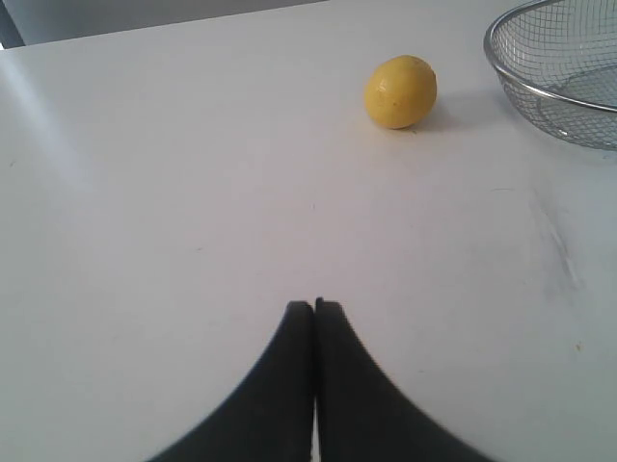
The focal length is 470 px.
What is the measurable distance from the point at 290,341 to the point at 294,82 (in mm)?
433

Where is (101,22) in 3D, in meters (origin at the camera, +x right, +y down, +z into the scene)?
(-0.316, -0.289, 0.740)

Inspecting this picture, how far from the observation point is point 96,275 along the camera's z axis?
31.3 cm

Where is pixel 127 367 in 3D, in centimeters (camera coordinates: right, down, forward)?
(-9.7, 8.5, 25.9)

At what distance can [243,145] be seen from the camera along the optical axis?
1.365 feet

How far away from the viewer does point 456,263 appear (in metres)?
0.29

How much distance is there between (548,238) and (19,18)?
794mm

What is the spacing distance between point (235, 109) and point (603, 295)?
341 millimetres

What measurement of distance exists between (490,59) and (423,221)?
0.15 metres

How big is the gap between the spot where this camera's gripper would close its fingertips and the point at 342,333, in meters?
0.02

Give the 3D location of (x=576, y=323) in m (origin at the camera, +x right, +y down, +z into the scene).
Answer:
(0.143, 0.060, 0.254)

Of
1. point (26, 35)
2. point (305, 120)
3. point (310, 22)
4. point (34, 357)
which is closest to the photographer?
point (34, 357)

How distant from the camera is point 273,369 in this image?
0.277ft

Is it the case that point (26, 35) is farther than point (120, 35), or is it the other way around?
point (26, 35)

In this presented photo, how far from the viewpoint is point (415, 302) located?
0.897ft

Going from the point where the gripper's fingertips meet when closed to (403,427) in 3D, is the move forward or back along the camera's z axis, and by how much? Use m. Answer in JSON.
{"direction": "back", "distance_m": 0.053}

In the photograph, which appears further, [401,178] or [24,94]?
[24,94]

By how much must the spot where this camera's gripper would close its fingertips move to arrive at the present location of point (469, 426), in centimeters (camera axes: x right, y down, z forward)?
(7.2, 6.7, 9.9)

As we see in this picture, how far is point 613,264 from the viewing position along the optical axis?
281mm

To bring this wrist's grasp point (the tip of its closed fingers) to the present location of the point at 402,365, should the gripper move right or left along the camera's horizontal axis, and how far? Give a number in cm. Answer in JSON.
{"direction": "right", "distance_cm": 4.7}

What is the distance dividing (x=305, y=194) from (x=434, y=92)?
0.14m

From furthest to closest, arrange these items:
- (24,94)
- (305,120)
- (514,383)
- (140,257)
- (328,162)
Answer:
1. (24,94)
2. (305,120)
3. (328,162)
4. (140,257)
5. (514,383)

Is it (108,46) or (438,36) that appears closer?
(438,36)

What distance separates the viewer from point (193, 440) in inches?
2.51

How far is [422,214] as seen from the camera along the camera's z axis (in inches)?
12.94

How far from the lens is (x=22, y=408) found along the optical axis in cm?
24.5

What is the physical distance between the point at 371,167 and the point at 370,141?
0.04 metres
